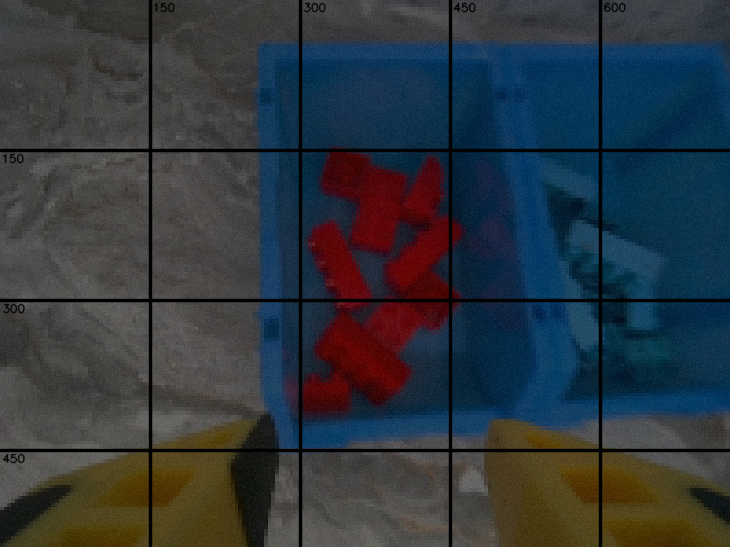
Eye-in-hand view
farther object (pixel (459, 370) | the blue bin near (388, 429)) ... Pixel (459, 370).
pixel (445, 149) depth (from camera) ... 37 centimetres.
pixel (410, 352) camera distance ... 34 centimetres.
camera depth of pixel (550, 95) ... 32 centimetres.
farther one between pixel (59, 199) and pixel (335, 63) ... Pixel (59, 199).
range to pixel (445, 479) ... 32 centimetres.
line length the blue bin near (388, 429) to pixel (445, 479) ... 8 centimetres.
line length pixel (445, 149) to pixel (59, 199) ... 31 centimetres.
